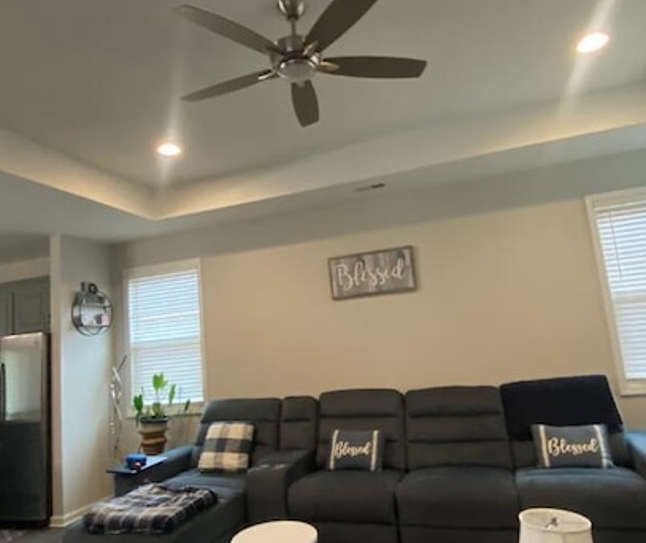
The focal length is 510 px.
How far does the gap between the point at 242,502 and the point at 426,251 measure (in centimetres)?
250

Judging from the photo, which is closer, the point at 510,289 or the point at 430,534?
the point at 430,534

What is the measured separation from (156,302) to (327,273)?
1.90 metres

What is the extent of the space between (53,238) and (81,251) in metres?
0.31

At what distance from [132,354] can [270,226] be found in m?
2.01

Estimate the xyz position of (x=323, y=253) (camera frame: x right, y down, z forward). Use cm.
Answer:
(-1, -15, 469)

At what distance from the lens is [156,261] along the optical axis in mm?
5252

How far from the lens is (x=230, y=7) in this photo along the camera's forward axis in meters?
2.45

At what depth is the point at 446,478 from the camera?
3222 millimetres

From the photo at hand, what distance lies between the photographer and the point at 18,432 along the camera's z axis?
4370 millimetres

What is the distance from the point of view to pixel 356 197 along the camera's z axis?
15.1 feet

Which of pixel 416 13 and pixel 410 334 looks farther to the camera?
pixel 410 334

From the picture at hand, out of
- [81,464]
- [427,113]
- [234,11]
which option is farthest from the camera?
[81,464]

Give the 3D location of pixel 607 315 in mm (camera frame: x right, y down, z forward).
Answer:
(2149, 347, 3973)

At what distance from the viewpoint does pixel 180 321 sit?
5082 mm

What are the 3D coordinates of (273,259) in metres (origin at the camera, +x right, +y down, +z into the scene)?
(-0.48, -0.10, 4.83)

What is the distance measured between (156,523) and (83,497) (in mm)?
2389

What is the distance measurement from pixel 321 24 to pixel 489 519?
278cm

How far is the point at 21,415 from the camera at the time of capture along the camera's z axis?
14.4 ft

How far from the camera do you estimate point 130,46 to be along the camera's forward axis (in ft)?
8.56

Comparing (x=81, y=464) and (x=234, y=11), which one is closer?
(x=234, y=11)

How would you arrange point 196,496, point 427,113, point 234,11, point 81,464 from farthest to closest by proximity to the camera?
point 81,464, point 427,113, point 196,496, point 234,11

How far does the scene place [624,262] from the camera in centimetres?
401
